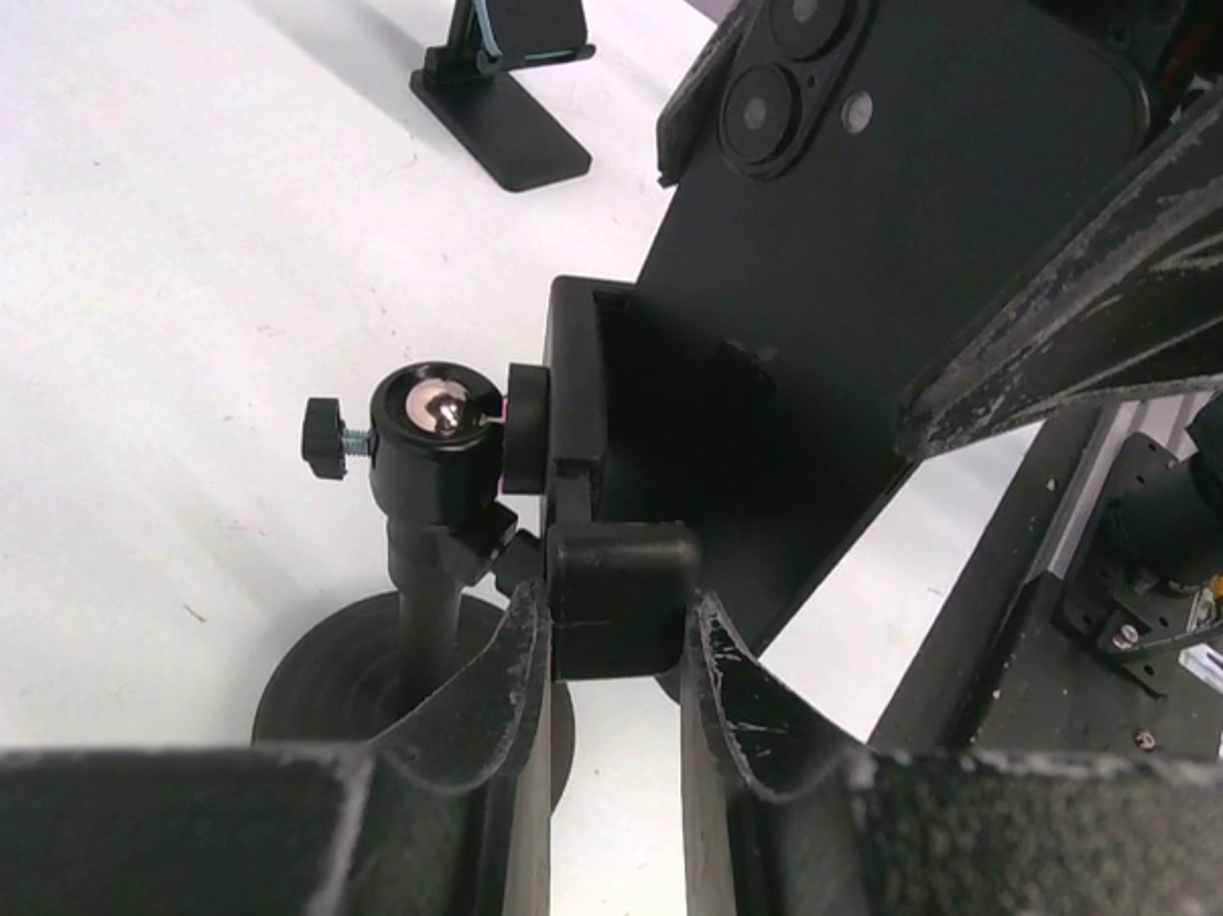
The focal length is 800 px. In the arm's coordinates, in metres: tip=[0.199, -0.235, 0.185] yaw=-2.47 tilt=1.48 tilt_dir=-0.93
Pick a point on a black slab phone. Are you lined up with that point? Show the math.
Black slab phone: pixel (892, 244)
Going straight down, the gripper lands at: (624, 588)
Offset right in the picture ≈ 0.027 m
Offset up in the picture ≈ 0.037 m
Picture right, in the arm's axes = (cos(yaw), sin(yaw)) = (cos(-2.47), sin(-2.47)) = (-0.783, -0.622)
Picture up, in the arm's axes = (-sin(yaw), cos(yaw)) = (0.622, -0.783)
Move = offset right × picture right + offset up × picture up = 0.027 × (-0.783, -0.622) + 0.037 × (0.622, -0.783) = (0.002, -0.046) m
Target = tip + move = (0.199, -0.235) + (0.002, -0.046) = (0.201, -0.281) m
Distance to move = √(0.002² + (-0.046)²) = 0.046 m
Lined up (within 0.02 m)? 0.046 ≥ 0.02, so no
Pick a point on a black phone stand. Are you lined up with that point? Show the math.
Black phone stand: pixel (435, 427)
Going straight down, the gripper lands at: (624, 588)
Offset right in the picture ≈ -0.040 m
Offset up in the picture ≈ 0.037 m
Picture right, in the arm's axes = (cos(yaw), sin(yaw)) = (cos(-2.47), sin(-2.47)) = (-0.783, -0.622)
Picture up, in the arm's axes = (-sin(yaw), cos(yaw)) = (0.622, -0.783)
Move = offset right × picture right + offset up × picture up = -0.040 × (-0.783, -0.622) + 0.037 × (0.622, -0.783) = (0.054, -0.004) m
Target = tip + move = (0.199, -0.235) + (0.054, -0.004) = (0.253, -0.239) m
Distance to move = √(0.054² + (-0.004)²) = 0.054 m
Lined up (within 0.02 m)? 0.054 ≥ 0.02, so no
